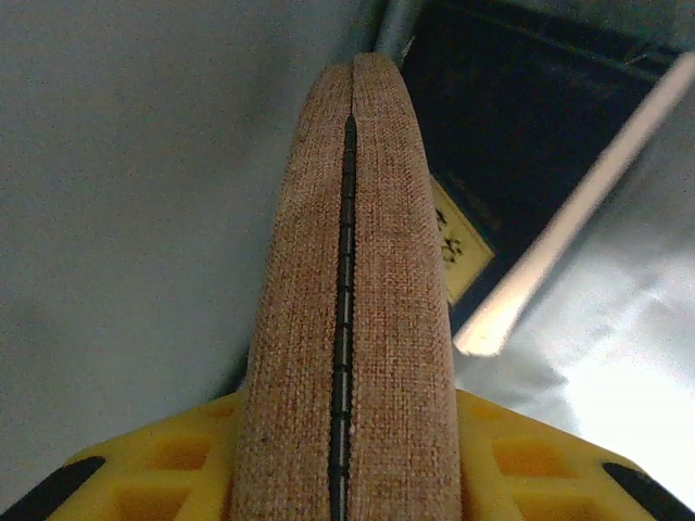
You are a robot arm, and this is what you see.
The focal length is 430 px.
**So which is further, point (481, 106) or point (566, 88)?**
point (481, 106)

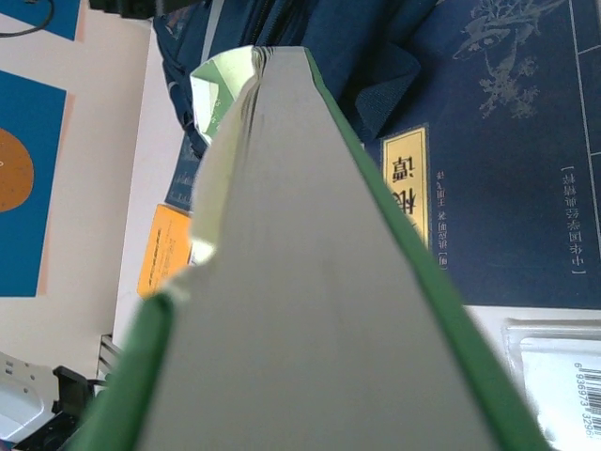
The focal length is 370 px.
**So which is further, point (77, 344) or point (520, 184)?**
point (77, 344)

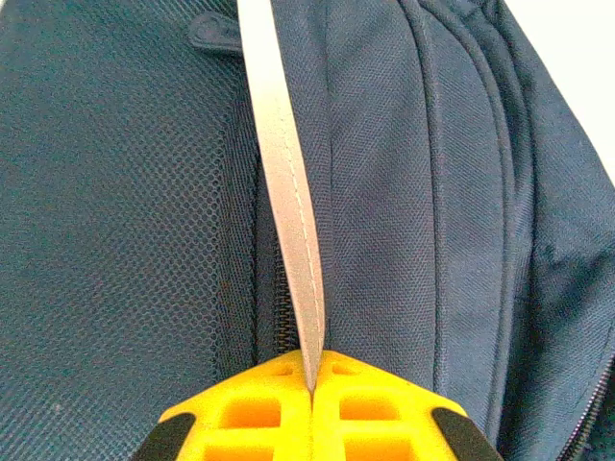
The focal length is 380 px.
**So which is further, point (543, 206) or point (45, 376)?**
point (543, 206)

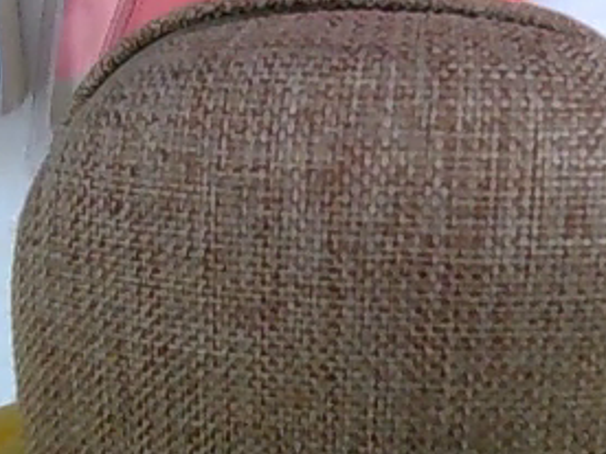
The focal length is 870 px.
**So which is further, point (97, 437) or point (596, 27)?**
point (596, 27)

